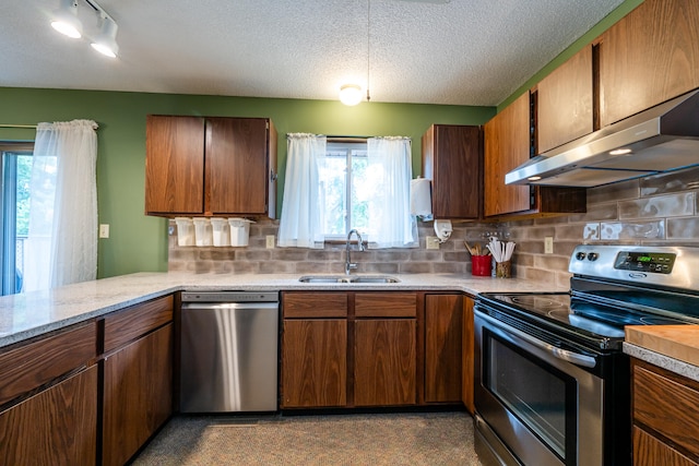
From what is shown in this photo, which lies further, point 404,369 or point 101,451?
point 404,369

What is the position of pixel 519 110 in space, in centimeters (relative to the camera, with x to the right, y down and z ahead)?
(105, -76, 198)

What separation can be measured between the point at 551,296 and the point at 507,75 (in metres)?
1.66

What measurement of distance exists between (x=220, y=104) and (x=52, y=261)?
181cm

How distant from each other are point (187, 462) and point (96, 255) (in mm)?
1862

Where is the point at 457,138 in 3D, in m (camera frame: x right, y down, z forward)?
(0.84, -0.74, 2.50)

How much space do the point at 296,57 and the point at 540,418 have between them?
2.40 meters

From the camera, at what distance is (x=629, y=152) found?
1.13 meters

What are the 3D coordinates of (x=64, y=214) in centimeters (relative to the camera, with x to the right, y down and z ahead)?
(-225, -15, 253)

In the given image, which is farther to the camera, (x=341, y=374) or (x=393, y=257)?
(x=393, y=257)

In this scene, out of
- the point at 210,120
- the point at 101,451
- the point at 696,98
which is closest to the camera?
the point at 696,98

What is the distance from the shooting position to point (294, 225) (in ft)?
8.74

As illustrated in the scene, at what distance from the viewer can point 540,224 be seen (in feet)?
7.39

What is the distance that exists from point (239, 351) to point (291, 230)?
102 centimetres

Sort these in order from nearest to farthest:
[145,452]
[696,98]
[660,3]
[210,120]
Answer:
[696,98] → [660,3] → [145,452] → [210,120]

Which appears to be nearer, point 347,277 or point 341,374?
point 341,374

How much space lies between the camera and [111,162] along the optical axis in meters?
2.68

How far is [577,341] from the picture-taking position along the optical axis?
1065 mm

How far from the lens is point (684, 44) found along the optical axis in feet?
3.50

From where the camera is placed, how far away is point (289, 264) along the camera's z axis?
2.72 metres

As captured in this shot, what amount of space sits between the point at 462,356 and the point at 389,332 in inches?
19.8

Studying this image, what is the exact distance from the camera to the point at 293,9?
5.69ft

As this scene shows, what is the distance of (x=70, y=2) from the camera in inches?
63.5
